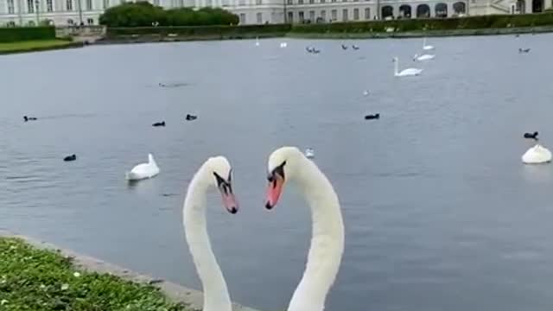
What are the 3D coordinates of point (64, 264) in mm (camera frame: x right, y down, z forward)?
(-1959, 1009, 9078)

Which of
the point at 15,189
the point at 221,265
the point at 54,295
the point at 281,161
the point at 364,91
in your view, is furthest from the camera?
the point at 364,91

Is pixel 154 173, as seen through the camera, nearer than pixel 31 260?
No

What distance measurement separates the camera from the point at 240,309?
7891mm

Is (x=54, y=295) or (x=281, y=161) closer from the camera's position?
(x=281, y=161)

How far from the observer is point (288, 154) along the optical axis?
195 inches

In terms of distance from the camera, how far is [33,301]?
7.54 meters

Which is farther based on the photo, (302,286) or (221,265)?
(221,265)

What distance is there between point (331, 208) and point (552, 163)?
1281cm

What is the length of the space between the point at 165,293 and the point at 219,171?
10.1ft

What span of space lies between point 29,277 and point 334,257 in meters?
4.00

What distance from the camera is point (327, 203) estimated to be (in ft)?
16.4

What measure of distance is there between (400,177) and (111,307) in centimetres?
966

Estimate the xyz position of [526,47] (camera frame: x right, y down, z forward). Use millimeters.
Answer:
(14438, -6209, 56750)

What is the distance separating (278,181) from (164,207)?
33.9 ft

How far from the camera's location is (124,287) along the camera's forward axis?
318 inches

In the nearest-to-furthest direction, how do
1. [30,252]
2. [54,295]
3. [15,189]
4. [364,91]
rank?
1. [54,295]
2. [30,252]
3. [15,189]
4. [364,91]

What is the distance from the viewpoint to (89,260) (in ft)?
31.4

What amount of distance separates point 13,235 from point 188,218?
6.53 m

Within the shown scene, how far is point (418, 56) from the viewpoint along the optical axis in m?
52.0

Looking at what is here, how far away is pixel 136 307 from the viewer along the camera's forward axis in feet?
24.4

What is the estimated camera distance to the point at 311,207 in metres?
5.09

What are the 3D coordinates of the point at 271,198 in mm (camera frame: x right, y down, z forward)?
(-24, 212, 4883)
